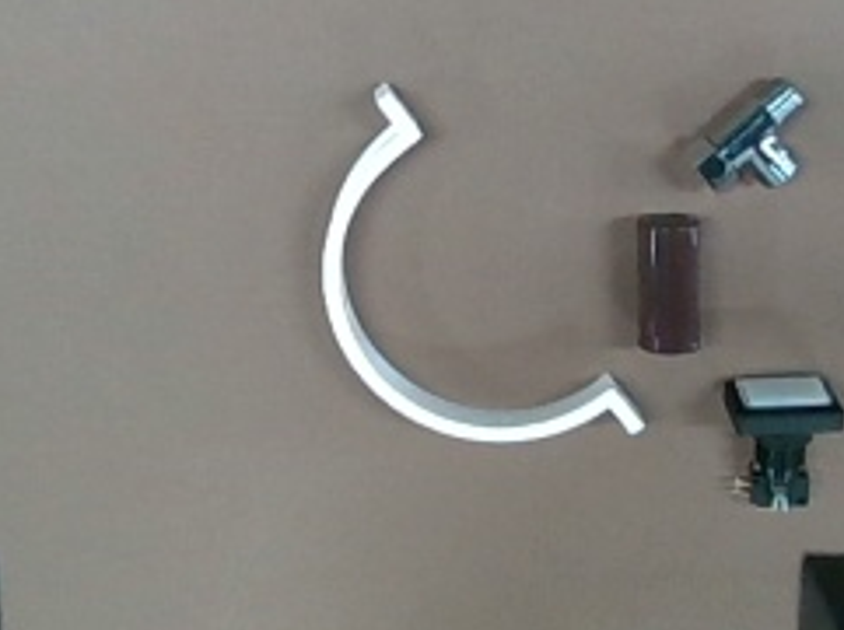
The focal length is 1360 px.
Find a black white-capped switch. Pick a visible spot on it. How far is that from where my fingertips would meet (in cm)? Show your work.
Where the fingertips would meet: pixel (398, 629), depth ≈ 16.4 cm
Black white-capped switch: pixel (779, 414), depth ≈ 62.7 cm
Forward = object depth − fingertip depth = 62.7 − 16.4 = 46.3 cm
Right of the fingertips ≈ 14.7 cm
Down from the fingertips ≈ 7.6 cm
Straight-line distance = √(forward² + right² + down²) = √(46.3² + 14.7² + 7.6²) = 49.2 cm
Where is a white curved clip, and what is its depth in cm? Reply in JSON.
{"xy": [593, 400], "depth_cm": 63.4}
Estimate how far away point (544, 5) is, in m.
0.62
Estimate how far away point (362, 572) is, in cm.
66.3
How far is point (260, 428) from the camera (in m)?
0.65
